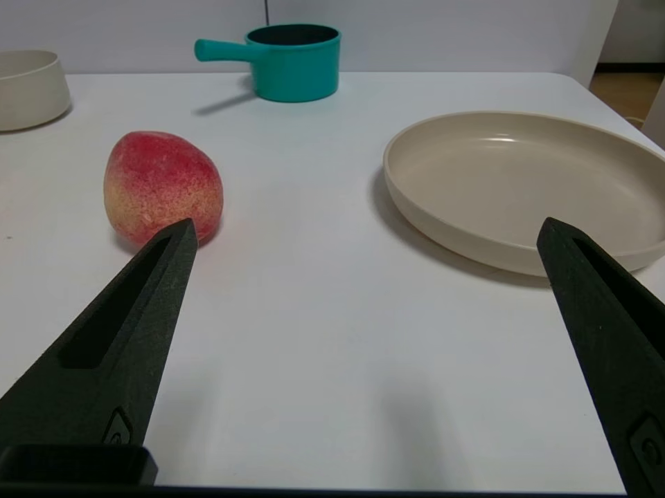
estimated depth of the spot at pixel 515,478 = 19 cm
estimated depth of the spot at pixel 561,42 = 59 cm
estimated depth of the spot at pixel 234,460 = 20 cm
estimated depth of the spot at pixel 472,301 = 27 cm
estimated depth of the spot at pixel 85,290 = 28 cm
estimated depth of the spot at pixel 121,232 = 28 cm
